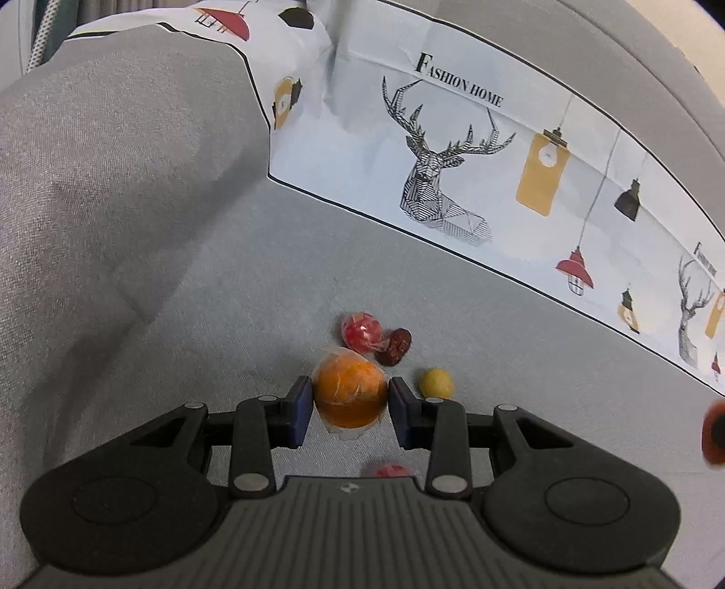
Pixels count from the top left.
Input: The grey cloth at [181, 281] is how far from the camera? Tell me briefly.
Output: Somewhere near 24.6 cm.
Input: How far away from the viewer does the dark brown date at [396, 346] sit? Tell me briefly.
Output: Around 26.0 cm.
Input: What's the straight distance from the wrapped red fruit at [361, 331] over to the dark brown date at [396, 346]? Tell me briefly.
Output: 3.2 cm or so.
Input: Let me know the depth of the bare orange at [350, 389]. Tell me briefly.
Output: About 14.5 cm from the camera.
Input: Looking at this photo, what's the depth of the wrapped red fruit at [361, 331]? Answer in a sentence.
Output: The wrapped red fruit at [361, 331] sits about 24.9 cm away.
